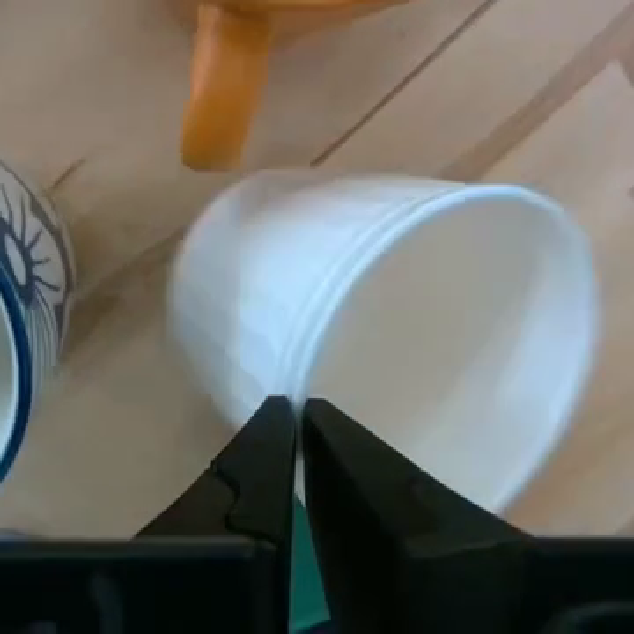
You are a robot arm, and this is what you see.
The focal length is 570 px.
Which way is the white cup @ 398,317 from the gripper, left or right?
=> Right.
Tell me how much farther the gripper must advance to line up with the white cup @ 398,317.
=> 5.0 centimetres.
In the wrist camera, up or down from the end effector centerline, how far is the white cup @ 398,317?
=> Up by 0.4 centimetres.
